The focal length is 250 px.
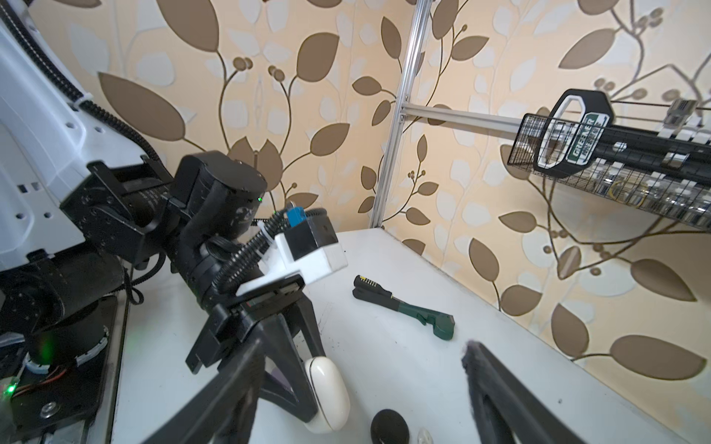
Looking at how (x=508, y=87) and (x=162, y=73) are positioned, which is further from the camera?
(x=508, y=87)

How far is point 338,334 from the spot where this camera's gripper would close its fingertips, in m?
0.395

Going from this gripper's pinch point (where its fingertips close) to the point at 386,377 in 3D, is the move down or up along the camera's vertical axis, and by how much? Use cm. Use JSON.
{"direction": "down", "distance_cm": 19.3}

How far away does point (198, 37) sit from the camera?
518 mm

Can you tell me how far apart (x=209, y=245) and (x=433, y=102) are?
0.769m

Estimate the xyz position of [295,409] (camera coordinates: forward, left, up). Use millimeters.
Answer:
(197, 55, -144)

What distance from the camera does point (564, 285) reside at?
0.551 metres

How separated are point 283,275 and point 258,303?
0.116 feet

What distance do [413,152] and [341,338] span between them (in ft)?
2.051

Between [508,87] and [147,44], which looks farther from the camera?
[508,87]

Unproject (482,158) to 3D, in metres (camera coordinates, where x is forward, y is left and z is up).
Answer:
(0.684, -0.323, 0.145)

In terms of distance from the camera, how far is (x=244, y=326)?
0.192 metres

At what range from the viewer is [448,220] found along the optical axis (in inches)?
30.33

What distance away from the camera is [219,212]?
0.220 meters

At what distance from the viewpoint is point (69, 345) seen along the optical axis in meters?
0.298

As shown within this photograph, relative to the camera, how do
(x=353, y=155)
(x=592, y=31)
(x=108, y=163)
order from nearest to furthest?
(x=108, y=163) → (x=592, y=31) → (x=353, y=155)

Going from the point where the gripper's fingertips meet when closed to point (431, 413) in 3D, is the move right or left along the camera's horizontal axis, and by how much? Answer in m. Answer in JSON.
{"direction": "right", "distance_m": 0.098}

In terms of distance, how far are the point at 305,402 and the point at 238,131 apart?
23.84 inches

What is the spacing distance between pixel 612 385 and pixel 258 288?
0.697 m

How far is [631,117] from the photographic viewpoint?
0.460 m

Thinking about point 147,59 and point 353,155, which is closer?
point 147,59

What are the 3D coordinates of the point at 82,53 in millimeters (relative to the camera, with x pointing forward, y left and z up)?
(436, 494, 264)

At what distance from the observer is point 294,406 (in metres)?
0.196

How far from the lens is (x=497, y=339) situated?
536 millimetres

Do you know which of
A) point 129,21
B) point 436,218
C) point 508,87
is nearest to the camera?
point 129,21

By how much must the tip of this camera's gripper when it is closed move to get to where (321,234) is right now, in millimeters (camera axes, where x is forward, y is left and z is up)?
(101, 32, 36)

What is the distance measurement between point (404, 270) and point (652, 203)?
1.612ft
